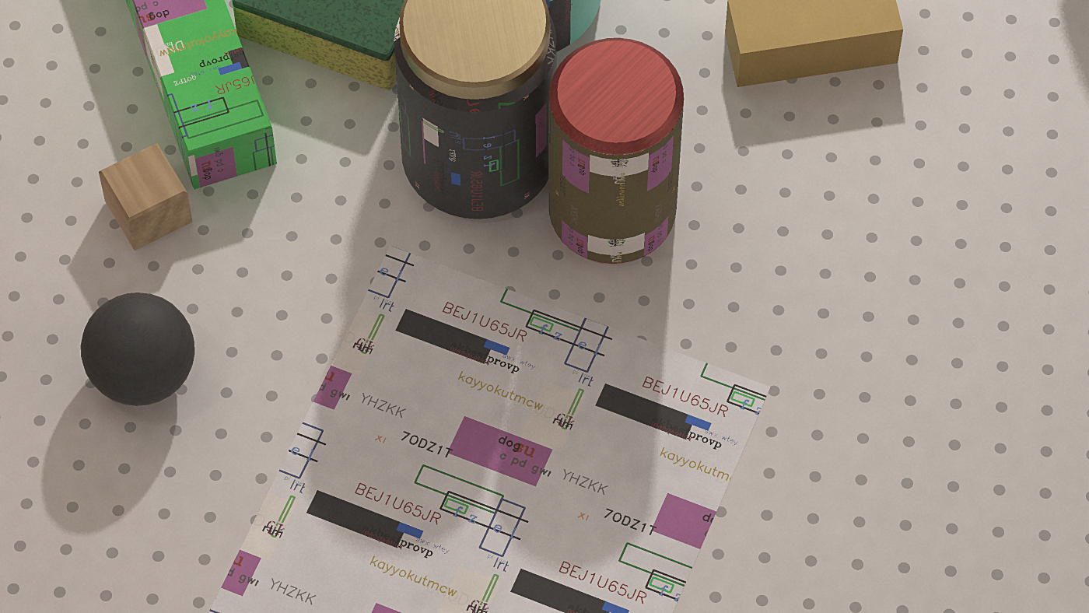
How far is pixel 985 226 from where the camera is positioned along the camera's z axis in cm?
191.4

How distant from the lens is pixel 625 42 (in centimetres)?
182.3

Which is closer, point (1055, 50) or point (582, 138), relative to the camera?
point (582, 138)

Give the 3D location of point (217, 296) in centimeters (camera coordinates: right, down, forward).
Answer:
(-16.7, -0.5, 189.5)

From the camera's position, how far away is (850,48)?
1.937 meters

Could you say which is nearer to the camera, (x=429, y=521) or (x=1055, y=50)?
(x=429, y=521)

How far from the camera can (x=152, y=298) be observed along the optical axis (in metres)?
1.840

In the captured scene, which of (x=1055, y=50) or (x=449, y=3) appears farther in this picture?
(x=1055, y=50)

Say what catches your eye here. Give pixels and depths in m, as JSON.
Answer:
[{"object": "can", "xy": [614, 149], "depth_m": 1.798}, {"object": "cube", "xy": [145, 196], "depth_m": 1.884}]

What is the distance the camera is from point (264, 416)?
6.116 feet

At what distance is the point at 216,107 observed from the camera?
1901mm

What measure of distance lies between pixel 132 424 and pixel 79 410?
0.028 meters

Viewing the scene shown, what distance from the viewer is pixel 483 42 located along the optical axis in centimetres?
180.7

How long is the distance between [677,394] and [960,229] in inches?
6.91

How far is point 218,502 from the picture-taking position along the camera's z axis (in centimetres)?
184.3

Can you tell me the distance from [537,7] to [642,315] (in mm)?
177

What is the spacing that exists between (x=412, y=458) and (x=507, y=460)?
0.156ft

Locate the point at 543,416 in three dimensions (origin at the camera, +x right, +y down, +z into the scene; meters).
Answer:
(-0.001, 0.055, 1.864)
